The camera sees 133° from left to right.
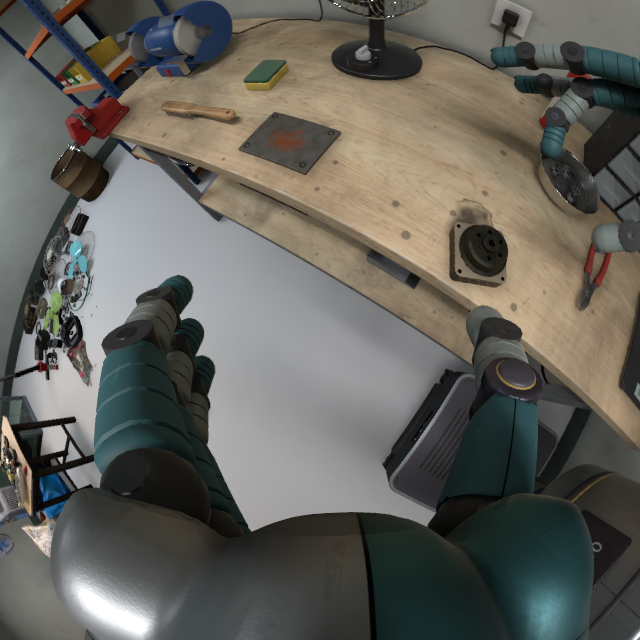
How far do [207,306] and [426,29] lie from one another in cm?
148.0

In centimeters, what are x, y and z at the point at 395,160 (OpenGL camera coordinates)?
(12.1, 25.5, -37.9)

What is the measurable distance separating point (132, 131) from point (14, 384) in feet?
11.08

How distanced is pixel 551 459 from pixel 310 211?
1687mm

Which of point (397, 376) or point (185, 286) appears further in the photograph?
point (397, 376)

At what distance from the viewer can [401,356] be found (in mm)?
1206

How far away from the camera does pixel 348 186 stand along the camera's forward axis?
382 millimetres

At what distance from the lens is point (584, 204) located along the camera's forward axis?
1.023 ft

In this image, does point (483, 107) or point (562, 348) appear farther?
point (483, 107)

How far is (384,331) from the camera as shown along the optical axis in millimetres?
1231

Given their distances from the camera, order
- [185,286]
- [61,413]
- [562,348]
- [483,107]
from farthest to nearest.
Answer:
1. [61,413]
2. [483,107]
3. [562,348]
4. [185,286]

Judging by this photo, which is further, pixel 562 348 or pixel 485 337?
pixel 562 348

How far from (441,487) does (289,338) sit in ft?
3.06

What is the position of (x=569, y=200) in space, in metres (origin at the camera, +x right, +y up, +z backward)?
(0.447, 0.214, -0.315)

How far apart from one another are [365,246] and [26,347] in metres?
3.26

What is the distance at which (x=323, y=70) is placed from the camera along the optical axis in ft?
1.42

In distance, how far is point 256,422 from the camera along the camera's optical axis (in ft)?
4.11

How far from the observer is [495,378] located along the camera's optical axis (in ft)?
0.37

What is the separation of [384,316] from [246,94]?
1.03 m

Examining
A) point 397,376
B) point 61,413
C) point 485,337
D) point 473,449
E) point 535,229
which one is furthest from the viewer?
point 61,413

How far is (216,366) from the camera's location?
1.31m

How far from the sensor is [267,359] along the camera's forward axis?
128.5 centimetres

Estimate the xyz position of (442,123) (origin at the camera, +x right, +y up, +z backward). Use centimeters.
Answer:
(22.4, 35.9, -37.8)
